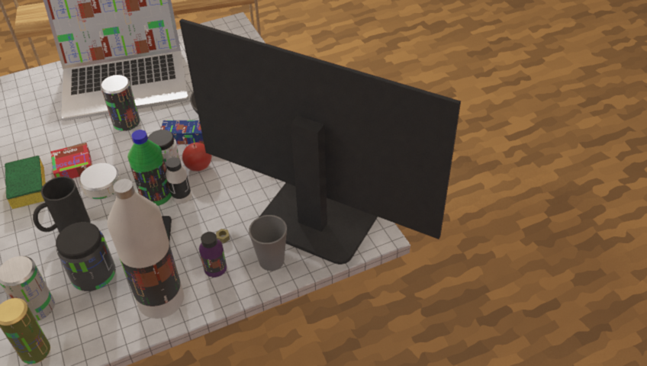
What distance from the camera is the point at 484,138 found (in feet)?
8.924

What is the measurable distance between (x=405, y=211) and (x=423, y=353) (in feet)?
3.015

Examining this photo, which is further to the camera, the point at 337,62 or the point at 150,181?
the point at 337,62

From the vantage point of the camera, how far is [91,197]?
1.493 m

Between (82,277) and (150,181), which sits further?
(150,181)

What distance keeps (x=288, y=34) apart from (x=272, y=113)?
205.7 centimetres

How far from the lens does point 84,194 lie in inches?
59.50

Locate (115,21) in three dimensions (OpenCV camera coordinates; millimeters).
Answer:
(-540, -419, 1792)

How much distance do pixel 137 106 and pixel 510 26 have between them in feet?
6.977

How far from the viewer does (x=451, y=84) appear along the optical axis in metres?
2.964

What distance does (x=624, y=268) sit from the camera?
7.428 ft

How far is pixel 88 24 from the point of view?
1.781 m

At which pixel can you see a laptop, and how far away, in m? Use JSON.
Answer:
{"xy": [116, 49], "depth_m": 1.824}

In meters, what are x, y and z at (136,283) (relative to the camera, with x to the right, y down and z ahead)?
(-0.328, 0.176, 1.209)

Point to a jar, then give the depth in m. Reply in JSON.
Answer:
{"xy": [85, 256], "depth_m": 1.261}

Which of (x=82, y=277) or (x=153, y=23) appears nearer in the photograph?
(x=82, y=277)

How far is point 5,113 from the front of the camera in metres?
1.712

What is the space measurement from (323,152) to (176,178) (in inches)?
13.70

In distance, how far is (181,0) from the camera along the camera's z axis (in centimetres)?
238.1
